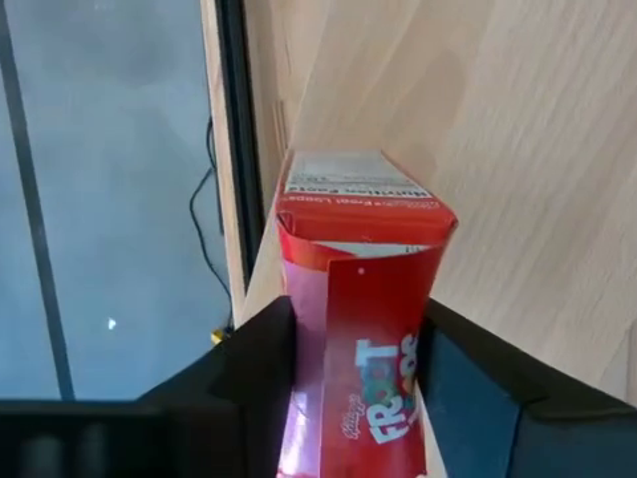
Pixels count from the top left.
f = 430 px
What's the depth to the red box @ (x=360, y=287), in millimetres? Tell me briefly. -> In this image, the depth of the red box @ (x=360, y=287) is roughly 80 millimetres.
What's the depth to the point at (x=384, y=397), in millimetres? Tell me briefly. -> In this image, the depth of the point at (x=384, y=397) is roughly 87 millimetres.
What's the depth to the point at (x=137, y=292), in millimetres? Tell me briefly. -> In this image, the depth of the point at (x=137, y=292) is roughly 1540 millimetres.
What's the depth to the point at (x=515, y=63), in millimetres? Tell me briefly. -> In this image, the depth of the point at (x=515, y=63) is roughly 202 millimetres.
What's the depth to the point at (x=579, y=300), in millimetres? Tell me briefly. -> In this image, the depth of the point at (x=579, y=300) is roughly 212 millimetres.
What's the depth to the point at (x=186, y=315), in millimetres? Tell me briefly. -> In this image, the depth of the point at (x=186, y=315) is roughly 1502 millimetres.
